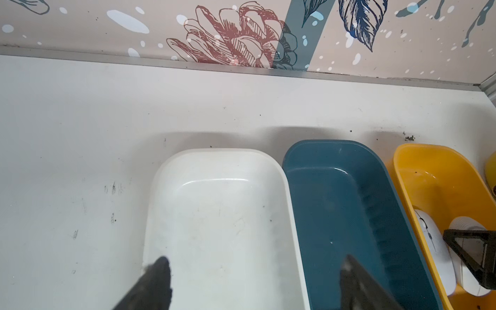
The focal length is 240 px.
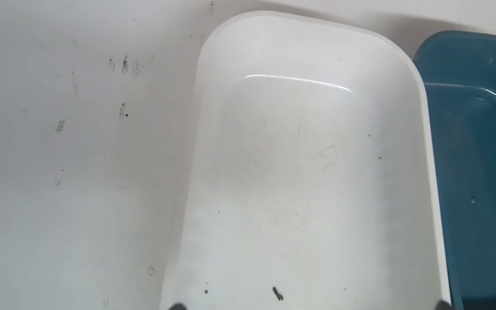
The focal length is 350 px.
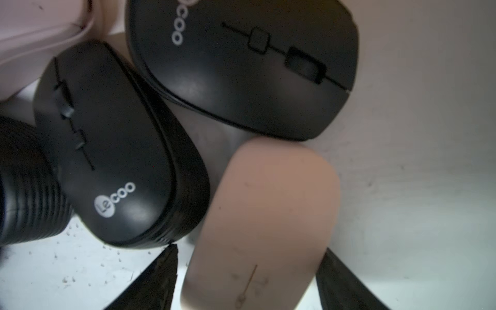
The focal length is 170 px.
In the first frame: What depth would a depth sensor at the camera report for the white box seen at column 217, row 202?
Depth: 34.1cm.
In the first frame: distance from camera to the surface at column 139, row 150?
Its depth is about 35.6cm.
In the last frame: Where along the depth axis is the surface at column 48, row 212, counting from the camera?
I'd say 8.6cm.
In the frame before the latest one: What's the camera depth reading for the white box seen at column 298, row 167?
The camera is 27.8cm from the white box seen at column 298, row 167.
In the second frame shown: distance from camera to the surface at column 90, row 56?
Somewhere near 28.9cm.
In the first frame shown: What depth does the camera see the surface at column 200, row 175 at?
34.1cm from the camera.
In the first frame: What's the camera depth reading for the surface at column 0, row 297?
The camera is 26.1cm from the surface at column 0, row 297.
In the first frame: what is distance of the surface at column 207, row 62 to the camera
About 49.0cm.
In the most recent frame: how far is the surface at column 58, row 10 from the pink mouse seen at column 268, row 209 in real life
That's roughly 11.3cm.
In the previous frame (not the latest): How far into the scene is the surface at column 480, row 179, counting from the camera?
It's 29.3cm away.
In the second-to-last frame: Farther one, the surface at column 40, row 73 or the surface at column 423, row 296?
The surface at column 40, row 73 is further.
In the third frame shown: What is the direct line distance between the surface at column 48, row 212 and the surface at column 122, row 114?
roughly 6.6cm
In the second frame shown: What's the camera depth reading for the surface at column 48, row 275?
That's 24.6cm.
